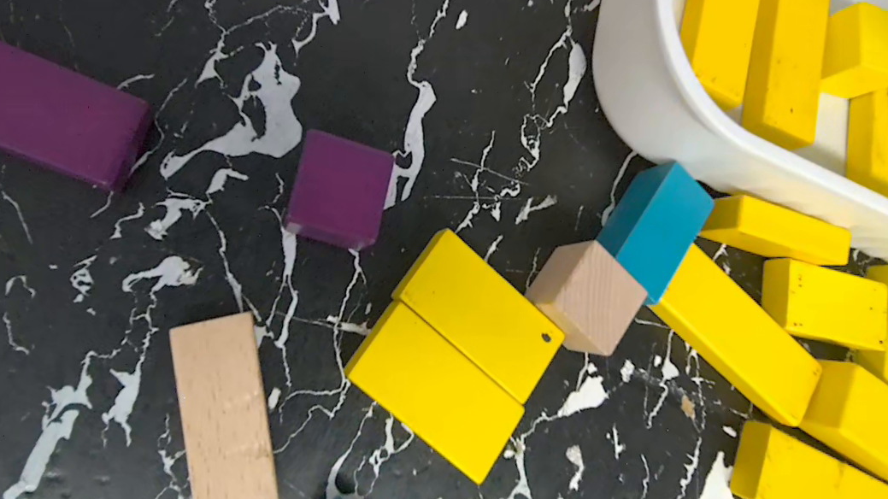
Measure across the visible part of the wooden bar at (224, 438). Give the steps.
Real span ≈ 2.5 cm
Edges: (185, 444), (269, 433)
Span in the image = √((269 - 185)² + (444 - 433)²) = 85 px
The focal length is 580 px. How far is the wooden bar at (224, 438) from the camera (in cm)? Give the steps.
Depth = focal length × real span / span in the image = 580 × 2.5 / 85 = 17.1 cm
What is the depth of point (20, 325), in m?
0.178
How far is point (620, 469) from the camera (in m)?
0.233
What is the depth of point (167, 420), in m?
0.187
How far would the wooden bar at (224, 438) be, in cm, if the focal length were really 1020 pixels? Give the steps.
Depth = focal length × real span / span in the image = 1020 × 2.5 / 85 = 30.0 cm
